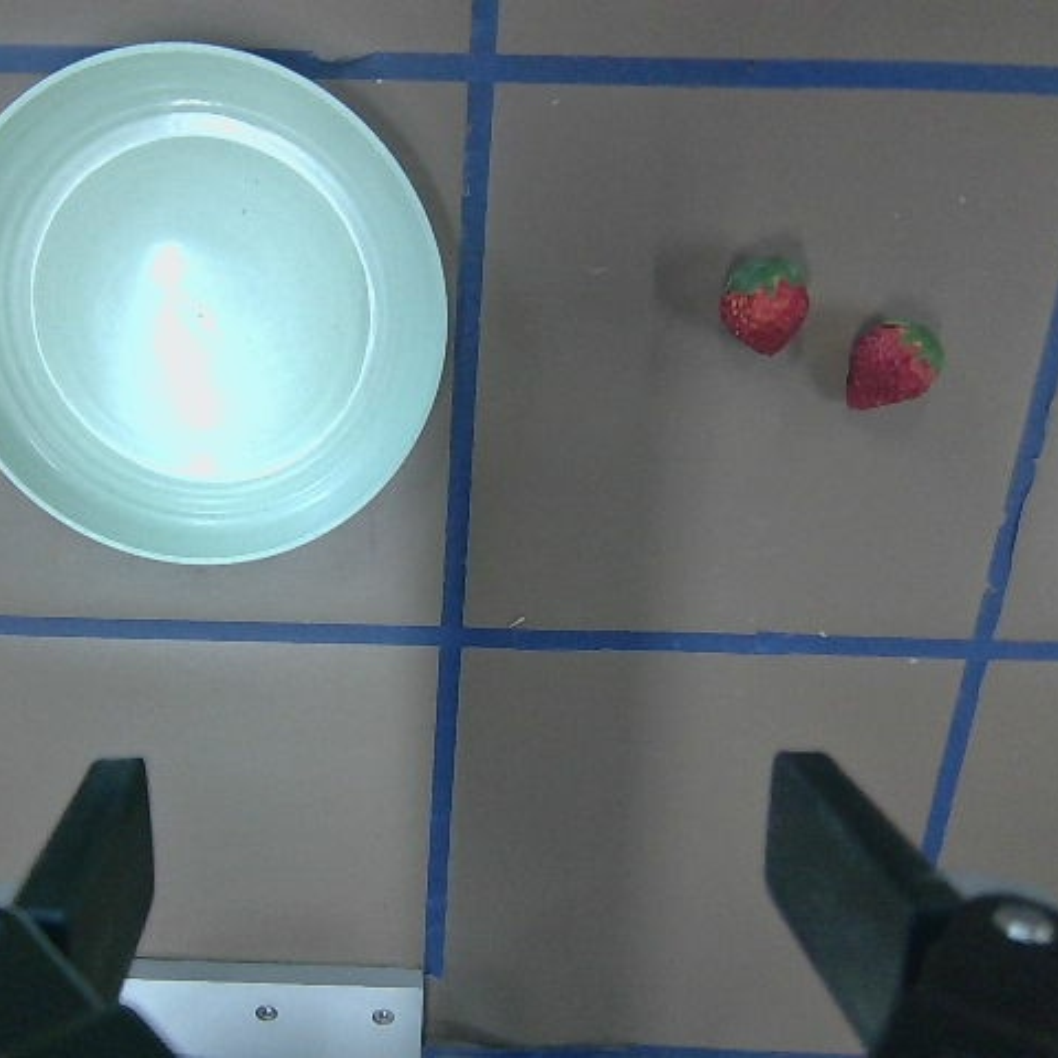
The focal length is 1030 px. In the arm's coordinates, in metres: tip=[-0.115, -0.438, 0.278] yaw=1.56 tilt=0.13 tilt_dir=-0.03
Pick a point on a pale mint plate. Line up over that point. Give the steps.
Pale mint plate: pixel (192, 318)
Going straight down, the gripper lands at: (427, 405)
Error right in the picture: about -0.093 m
Error up in the picture: about 0.033 m
Picture right, in the arm's axes = (cos(yaw), sin(yaw)) = (cos(1.56), sin(1.56)) = (0.011, 1.000)
Picture up, in the arm's axes = (-sin(yaw), cos(yaw)) = (-1.000, 0.011)
Move = error right * picture right + error up * picture up = -0.093 * (0.011, 1.000) + 0.033 * (-1.000, 0.011) = (-0.034, -0.093) m
New position = tip + move = (-0.115, -0.438) + (-0.034, -0.093) = (-0.149, -0.531) m
Length of the move = sqrt((-0.034)^2 + (-0.093)^2) = 0.099 m
Lined up to begin with (within 0.02 m)? 0.099 >= 0.02, so no
